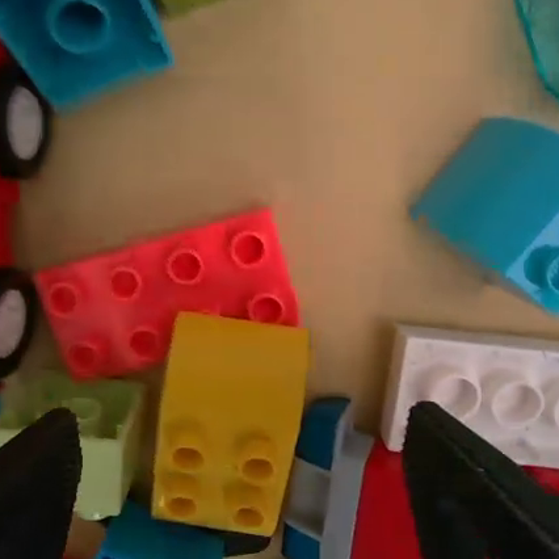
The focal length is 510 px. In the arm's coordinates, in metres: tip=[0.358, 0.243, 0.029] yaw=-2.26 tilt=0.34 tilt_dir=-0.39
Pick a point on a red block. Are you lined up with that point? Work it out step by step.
Red block: pixel (171, 285)
Going straight down, the gripper lands at: (252, 391)
Error right in the image ≈ -0.022 m
Error up in the image ≈ 0.021 m
Image right, in the arm's axes = (cos(yaw), sin(yaw)) = (cos(-2.26), sin(-2.26)) = (-0.636, -0.772)
Image up, in the arm's axes = (-sin(yaw), cos(yaw)) = (0.772, -0.636)
Move = error right · image right + error up · image up = -0.022 · (-0.636, -0.772) + 0.021 · (0.772, -0.636) = (0.030, 0.004) m
New position = tip + move = (0.358, 0.243) + (0.030, 0.004) = (0.388, 0.247) m
Length of the move = √(0.030² + 0.004²) = 0.030 m
Lined up (within 0.02 m)? 0.030 ≥ 0.02, so no
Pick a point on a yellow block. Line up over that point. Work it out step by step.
Yellow block: pixel (232, 403)
Going straight down, the gripper lands at: (252, 391)
Error right in the image ≈ -0.005 m
Error up in the image ≈ -0.004 m
Image right, in the arm's axes = (cos(yaw), sin(yaw)) = (cos(-2.26), sin(-2.26)) = (-0.636, -0.772)
Image up, in the arm's axes = (-sin(yaw), cos(yaw)) = (0.772, -0.636)
Move = error right · image right + error up · image up = -0.005 · (-0.636, -0.772) + (-0.004) · (0.772, -0.636) = (0.000, 0.006) m
New position = tip + move = (0.358, 0.243) + (0.000, 0.006) = (0.358, 0.249) m
Length of the move = √(0.000² + 0.006²) = 0.006 m
Lined up before the move (within 0.02 m)? 0.006 < 0.02, so yes
